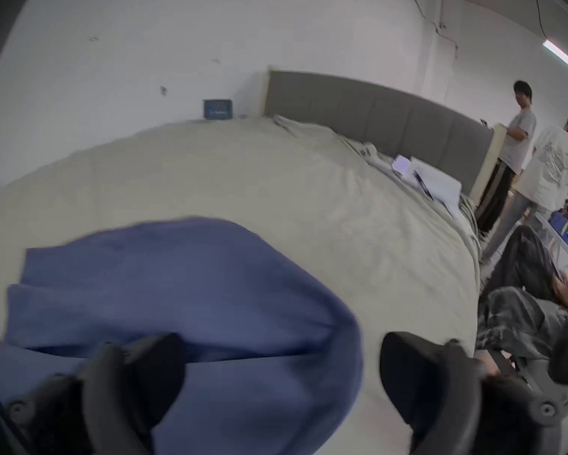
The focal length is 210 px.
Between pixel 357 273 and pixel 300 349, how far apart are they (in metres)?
0.143

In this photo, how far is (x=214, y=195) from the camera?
0.355m

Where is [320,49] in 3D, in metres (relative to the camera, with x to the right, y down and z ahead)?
(0.285, -1.378, 1.258)

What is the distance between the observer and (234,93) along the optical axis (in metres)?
1.034

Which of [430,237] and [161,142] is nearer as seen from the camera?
[430,237]

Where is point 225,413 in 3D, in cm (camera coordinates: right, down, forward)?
(-4.3, 13.7, 11.3)

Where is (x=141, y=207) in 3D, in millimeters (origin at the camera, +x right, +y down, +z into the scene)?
(-231, -35, 295)

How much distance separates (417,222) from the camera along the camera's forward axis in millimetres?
422

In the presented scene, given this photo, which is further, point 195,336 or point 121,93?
point 121,93

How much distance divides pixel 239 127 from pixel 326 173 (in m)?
0.491

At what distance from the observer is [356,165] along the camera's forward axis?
0.631 metres

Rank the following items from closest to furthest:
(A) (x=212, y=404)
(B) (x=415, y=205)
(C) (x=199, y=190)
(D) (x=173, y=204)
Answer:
(A) (x=212, y=404)
(D) (x=173, y=204)
(C) (x=199, y=190)
(B) (x=415, y=205)

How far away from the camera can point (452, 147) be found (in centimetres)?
58.6

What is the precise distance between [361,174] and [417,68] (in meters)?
2.564

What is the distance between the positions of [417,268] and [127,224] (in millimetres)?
451

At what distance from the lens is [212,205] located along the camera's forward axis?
1.086 ft

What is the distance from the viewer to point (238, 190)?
1.261 ft

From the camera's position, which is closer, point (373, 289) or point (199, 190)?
point (373, 289)

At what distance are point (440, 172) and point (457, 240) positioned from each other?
14.63 inches

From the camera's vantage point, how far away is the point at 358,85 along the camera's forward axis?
29.42 inches

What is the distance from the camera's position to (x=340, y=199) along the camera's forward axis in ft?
1.403

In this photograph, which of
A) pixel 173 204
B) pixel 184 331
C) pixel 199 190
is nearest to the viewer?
pixel 184 331

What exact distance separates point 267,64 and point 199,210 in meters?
1.231
